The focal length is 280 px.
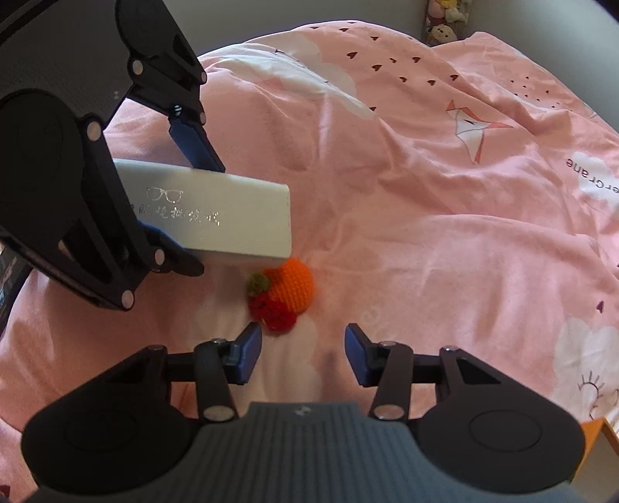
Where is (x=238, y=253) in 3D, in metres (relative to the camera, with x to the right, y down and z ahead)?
(-0.034, -0.004, 0.151)

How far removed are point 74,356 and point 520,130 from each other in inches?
20.03

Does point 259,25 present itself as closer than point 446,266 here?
No

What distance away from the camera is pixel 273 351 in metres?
0.199

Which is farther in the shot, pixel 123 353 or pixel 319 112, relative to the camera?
pixel 319 112

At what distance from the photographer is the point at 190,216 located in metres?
0.136

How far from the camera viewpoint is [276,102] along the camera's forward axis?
216 millimetres

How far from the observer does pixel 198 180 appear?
0.142 meters

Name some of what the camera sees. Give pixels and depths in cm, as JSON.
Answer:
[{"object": "crocheted orange toy", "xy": [288, 292], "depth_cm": 20.3}]

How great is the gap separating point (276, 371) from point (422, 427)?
6.04 inches

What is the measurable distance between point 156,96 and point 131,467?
0.138m

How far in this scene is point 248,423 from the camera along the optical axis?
53 millimetres

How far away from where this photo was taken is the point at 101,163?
2.86 inches

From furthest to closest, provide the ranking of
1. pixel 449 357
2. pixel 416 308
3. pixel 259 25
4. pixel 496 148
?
pixel 259 25, pixel 496 148, pixel 416 308, pixel 449 357

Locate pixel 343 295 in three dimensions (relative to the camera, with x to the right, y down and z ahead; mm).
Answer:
(30, 27, 216)

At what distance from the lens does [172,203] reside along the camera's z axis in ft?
0.429

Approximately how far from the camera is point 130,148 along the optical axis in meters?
0.156

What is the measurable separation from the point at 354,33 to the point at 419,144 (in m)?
0.193
